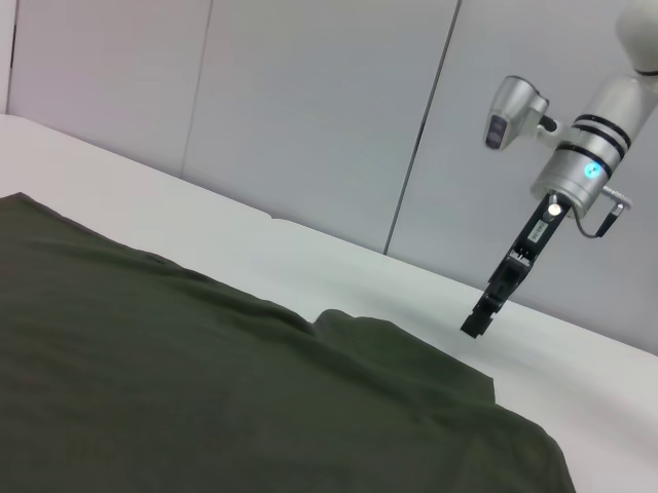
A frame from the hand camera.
**Question:** Is there a grey panelled wall in view?
**Answer:** Yep.

**Question:** closest to cam between the surface at (331, 307) and the surface at (203, 131)?
**Answer:** The surface at (331, 307).

**Question:** distance from camera to the surface at (44, 212)? No need to be exact.
**Answer:** 0.72 metres.

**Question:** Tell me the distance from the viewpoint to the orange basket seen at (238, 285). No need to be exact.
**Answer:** I can't spot any orange basket.

